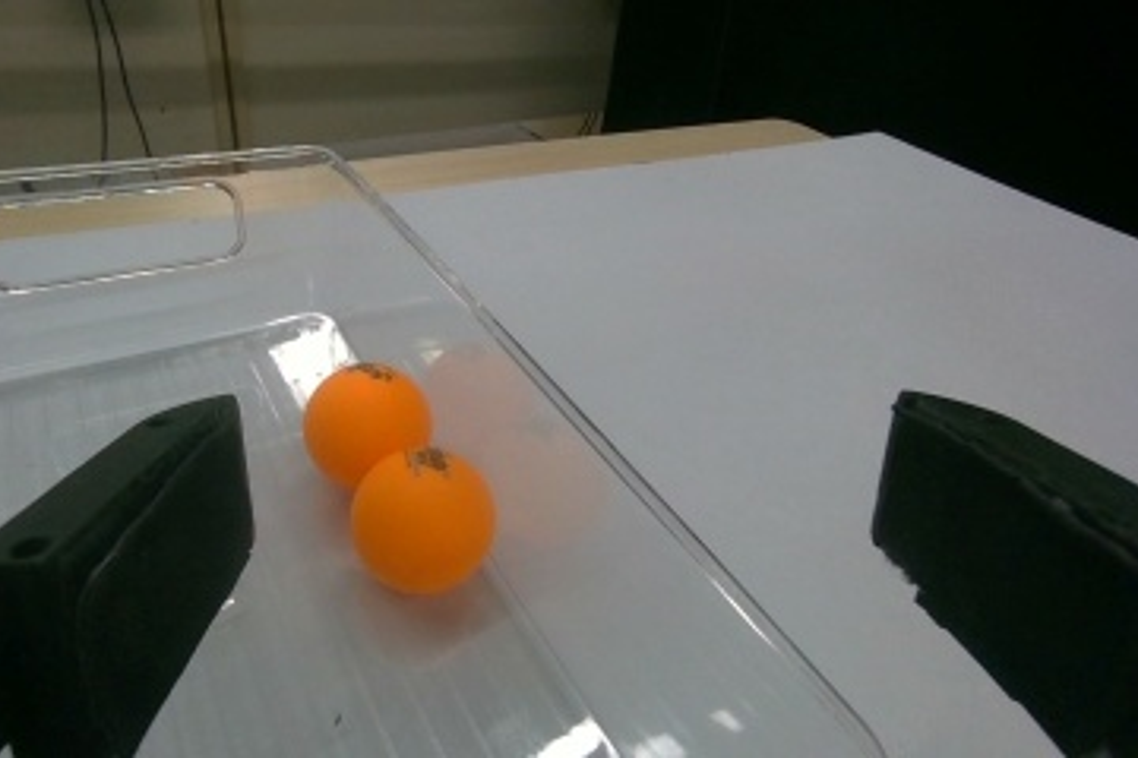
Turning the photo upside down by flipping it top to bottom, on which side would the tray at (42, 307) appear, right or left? left
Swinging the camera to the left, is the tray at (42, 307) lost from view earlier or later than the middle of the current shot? later
